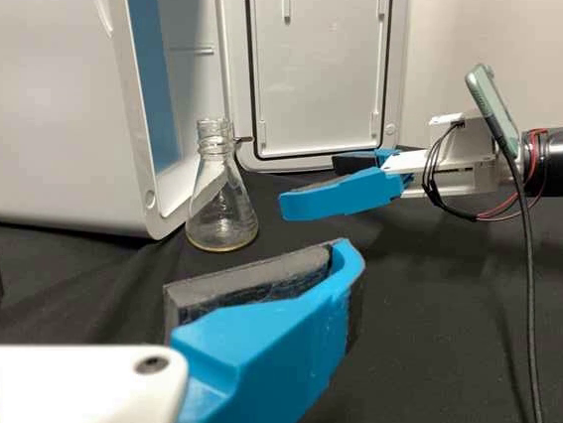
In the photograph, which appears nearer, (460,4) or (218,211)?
(218,211)

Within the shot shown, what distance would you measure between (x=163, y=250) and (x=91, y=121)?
144mm

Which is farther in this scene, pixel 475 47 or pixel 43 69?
pixel 475 47

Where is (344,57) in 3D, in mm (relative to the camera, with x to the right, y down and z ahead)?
(92, -226, 650)

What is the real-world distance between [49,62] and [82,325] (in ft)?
0.77

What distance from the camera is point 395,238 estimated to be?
48.3 centimetres

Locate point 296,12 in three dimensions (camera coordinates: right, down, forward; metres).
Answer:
(0.021, -0.275, 0.615)

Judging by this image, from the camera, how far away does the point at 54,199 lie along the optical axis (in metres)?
0.47

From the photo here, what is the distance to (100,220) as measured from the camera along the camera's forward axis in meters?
0.47

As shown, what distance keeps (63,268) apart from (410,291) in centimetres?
33.2

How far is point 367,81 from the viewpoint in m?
0.67

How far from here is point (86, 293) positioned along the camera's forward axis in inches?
15.90

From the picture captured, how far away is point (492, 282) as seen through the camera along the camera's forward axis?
15.93 inches

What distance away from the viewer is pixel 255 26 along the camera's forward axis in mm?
609

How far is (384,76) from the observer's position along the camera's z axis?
67.2 cm

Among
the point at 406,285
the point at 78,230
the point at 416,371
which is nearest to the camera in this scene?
the point at 416,371

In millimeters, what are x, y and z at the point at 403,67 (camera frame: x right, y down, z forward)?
(191, -226, 696)

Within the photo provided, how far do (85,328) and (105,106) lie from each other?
19.6 centimetres

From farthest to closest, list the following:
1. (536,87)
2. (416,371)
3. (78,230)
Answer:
(536,87)
(78,230)
(416,371)

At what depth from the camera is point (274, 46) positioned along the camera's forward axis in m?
0.62

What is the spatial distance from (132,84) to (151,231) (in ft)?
0.48

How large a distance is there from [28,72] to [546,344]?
0.49m

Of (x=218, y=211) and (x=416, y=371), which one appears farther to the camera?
(x=218, y=211)
